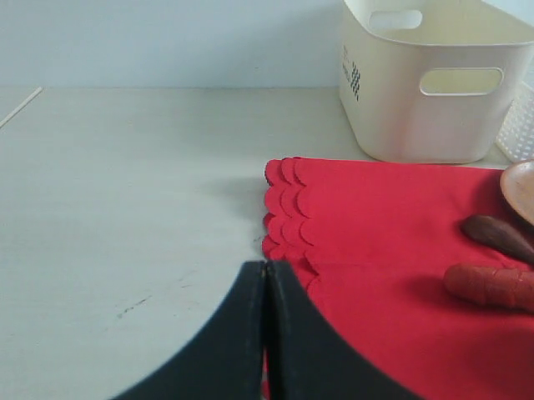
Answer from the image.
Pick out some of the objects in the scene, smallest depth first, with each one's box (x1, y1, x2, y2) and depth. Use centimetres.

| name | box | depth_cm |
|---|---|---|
| red sausage | [444, 263, 534, 312] | 29.9 |
| dark brown spoon | [461, 214, 534, 266] | 36.1 |
| red cloth | [263, 158, 534, 400] | 36.6 |
| brown plate | [500, 160, 534, 225] | 42.4 |
| white plastic basket | [340, 0, 534, 163] | 43.4 |
| white perforated basket | [496, 82, 534, 162] | 47.9 |

